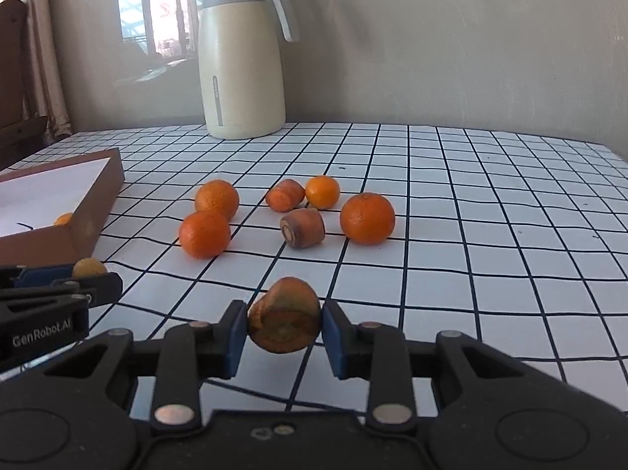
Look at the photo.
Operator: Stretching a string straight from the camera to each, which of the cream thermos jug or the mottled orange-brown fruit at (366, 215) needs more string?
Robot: The cream thermos jug
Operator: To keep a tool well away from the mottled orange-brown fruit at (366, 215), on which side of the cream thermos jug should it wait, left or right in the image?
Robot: Left
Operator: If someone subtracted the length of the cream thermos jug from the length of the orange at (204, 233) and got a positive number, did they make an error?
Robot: Yes
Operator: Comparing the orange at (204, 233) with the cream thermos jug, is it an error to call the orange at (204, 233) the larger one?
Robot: Yes
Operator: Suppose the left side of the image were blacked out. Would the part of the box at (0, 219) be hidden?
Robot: Yes
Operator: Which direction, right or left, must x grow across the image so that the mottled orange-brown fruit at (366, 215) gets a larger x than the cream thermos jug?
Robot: Right
